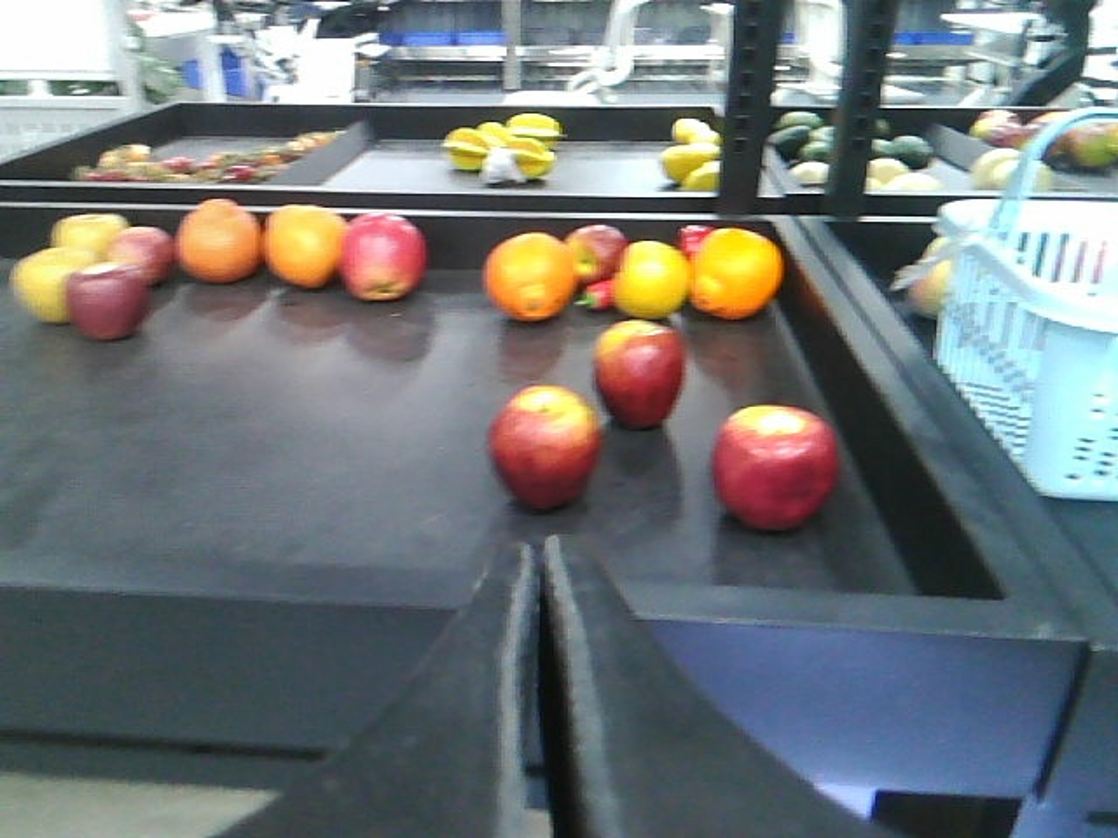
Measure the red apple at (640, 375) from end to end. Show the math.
True size ≈ 8.7 cm
Edges: (640, 320), (640, 428)
Size in pixels = 428 − 320 = 108 px
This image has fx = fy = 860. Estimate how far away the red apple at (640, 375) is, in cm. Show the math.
Distance from the camera = focal length × true size / size in pixels = 860 × 8.7 / 108 = 69.3 cm
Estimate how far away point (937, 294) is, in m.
0.876
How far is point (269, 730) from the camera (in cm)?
44.8
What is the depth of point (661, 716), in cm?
7.5
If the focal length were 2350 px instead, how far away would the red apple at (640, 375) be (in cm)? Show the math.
Distance from the camera = focal length × true size / size in pixels = 2350 × 8.7 / 108 = 189.3 cm
